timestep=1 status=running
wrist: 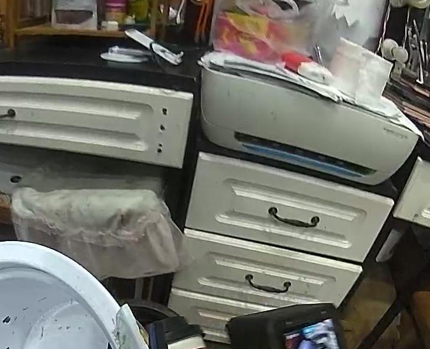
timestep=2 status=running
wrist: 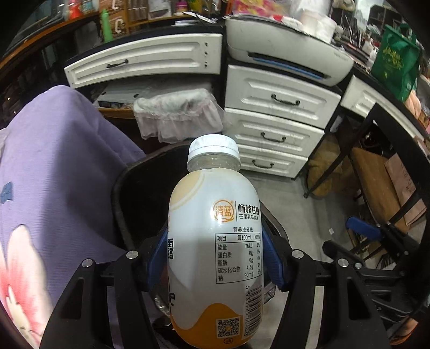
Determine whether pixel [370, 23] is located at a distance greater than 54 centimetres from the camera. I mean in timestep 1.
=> yep
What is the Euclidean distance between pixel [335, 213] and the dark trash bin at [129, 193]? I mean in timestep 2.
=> Just about 105 centimetres.
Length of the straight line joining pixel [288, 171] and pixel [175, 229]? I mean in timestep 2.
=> That's roughly 82 centimetres.
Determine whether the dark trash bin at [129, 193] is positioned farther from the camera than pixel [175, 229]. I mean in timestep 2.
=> yep
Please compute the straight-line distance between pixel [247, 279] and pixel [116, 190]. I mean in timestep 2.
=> Around 25 centimetres.
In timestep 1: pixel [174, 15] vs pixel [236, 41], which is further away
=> Looks like pixel [174, 15].
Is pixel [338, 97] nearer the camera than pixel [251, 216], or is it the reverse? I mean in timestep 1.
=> Pixel [338, 97], I think.
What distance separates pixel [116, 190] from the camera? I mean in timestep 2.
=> Roughly 24 centimetres from the viewpoint.
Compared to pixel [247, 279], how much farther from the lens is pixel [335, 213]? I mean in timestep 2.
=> Depth difference is 73 centimetres.
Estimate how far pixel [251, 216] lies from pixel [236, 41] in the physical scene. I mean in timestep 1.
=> approx 34 centimetres
